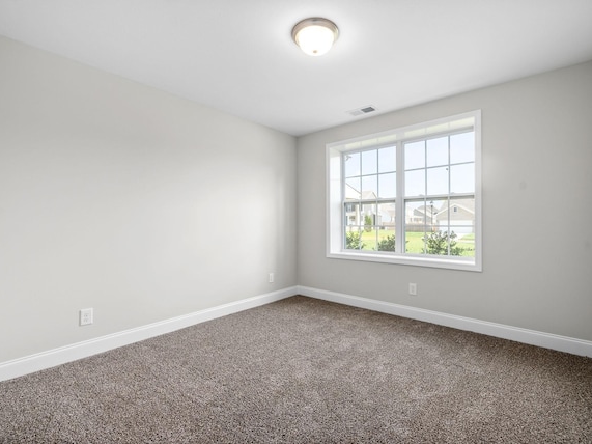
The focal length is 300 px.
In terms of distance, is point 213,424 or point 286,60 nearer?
point 213,424

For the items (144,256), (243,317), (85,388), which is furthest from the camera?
(243,317)

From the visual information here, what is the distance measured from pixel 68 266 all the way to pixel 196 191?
1379 mm

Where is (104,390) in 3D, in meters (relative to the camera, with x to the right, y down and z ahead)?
(-1.30, 1.14, 2.09)

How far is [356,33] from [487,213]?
7.00 feet

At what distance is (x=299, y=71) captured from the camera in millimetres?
2738

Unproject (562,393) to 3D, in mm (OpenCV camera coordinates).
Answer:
(1764, 1135, 1947)

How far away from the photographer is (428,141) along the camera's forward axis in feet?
12.0

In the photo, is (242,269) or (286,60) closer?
(286,60)

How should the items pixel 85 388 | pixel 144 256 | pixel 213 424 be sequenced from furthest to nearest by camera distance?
pixel 144 256
pixel 85 388
pixel 213 424

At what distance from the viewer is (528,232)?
276 cm

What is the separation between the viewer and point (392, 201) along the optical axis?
13.0 feet

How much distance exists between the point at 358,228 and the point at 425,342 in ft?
6.25

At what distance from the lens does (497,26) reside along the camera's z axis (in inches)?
81.5

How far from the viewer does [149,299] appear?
3.08 m

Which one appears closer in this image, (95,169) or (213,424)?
(213,424)

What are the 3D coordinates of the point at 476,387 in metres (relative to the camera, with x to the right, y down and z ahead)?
(1.25, 1.14, 2.05)

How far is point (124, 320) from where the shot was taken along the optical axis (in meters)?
2.89

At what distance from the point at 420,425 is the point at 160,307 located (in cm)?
257

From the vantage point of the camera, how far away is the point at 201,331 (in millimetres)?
3192

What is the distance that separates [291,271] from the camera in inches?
184

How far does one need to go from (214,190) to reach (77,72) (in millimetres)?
1618

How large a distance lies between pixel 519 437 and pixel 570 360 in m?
1.34
